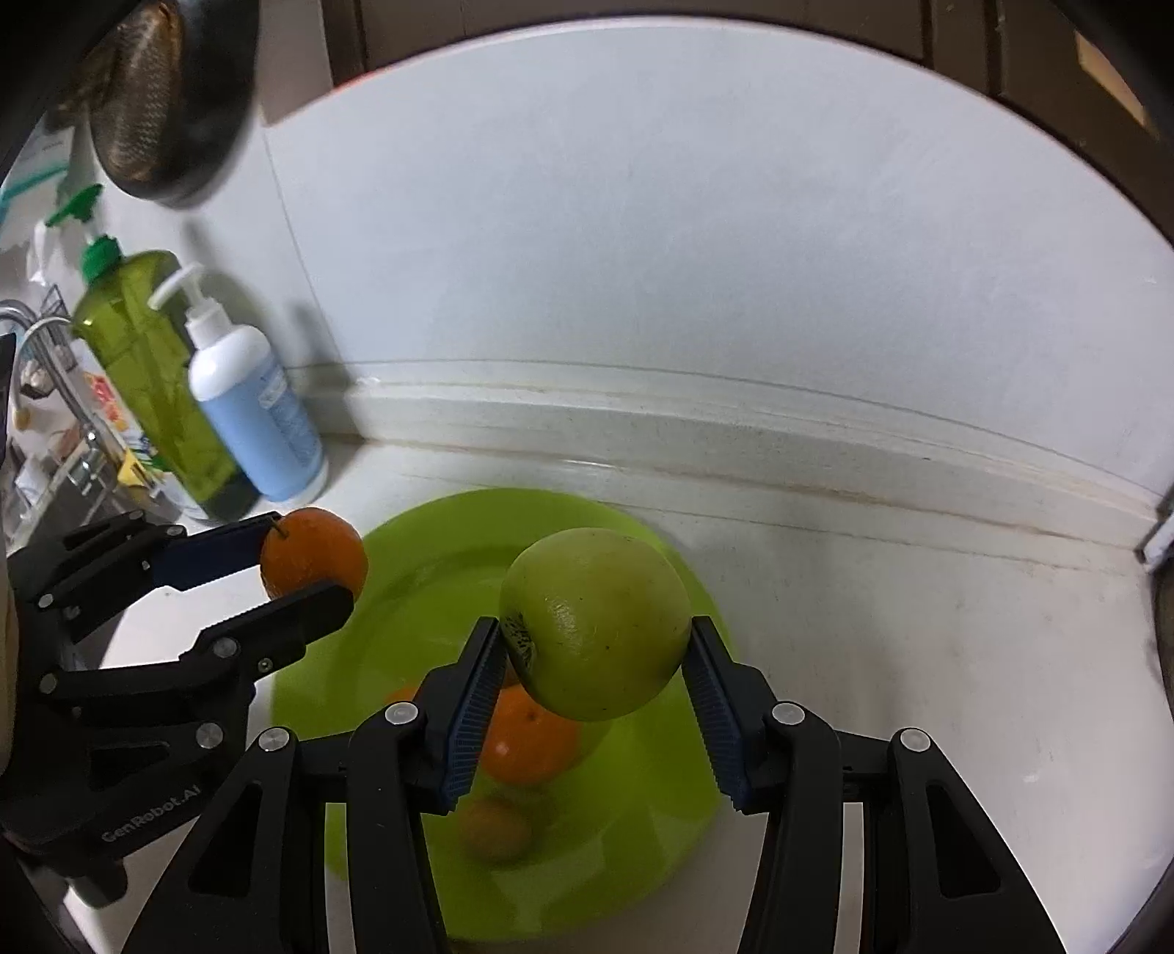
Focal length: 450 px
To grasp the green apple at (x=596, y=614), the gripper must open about 0.044m.
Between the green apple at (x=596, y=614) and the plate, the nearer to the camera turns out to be the green apple.
